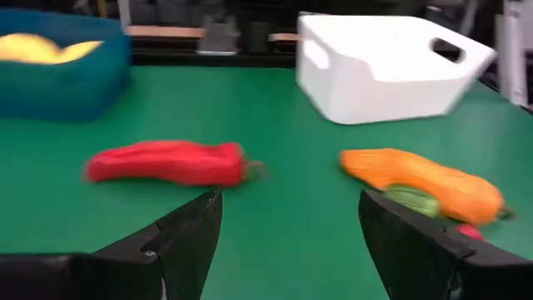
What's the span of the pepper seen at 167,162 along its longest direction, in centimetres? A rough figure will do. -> 14 centimetres
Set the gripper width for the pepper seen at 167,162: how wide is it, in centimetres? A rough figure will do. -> 3 centimetres
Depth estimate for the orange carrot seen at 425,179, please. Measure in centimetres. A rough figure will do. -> 21 centimetres
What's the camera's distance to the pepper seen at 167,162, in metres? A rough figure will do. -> 0.20 metres
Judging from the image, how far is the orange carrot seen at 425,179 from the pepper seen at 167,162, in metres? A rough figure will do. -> 0.20 metres
